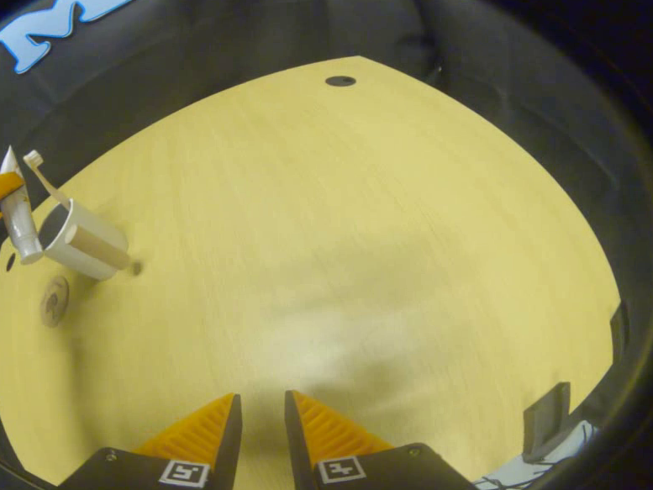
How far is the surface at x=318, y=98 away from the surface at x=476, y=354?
Straight line: 416 millimetres.
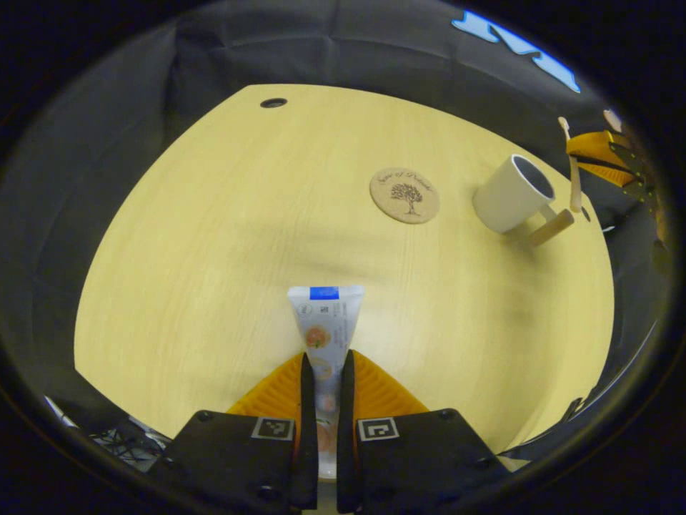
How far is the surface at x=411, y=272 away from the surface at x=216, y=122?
Straight line: 506 millimetres.
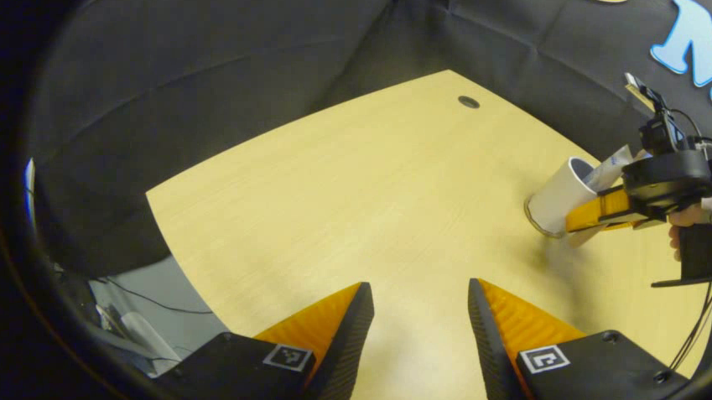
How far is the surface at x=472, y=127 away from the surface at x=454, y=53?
Straight line: 517 millimetres.
